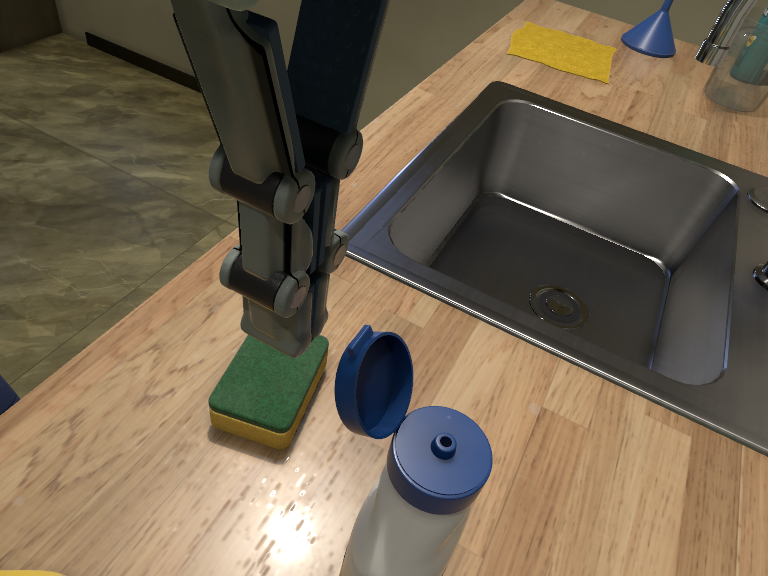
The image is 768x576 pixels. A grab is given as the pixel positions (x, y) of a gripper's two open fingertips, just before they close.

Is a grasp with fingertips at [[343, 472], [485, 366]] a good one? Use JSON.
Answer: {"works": false, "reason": "slips"}

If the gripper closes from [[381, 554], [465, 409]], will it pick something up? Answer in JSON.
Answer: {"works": true}

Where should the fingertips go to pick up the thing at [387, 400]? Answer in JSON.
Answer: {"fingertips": [[376, 523], [452, 406]]}

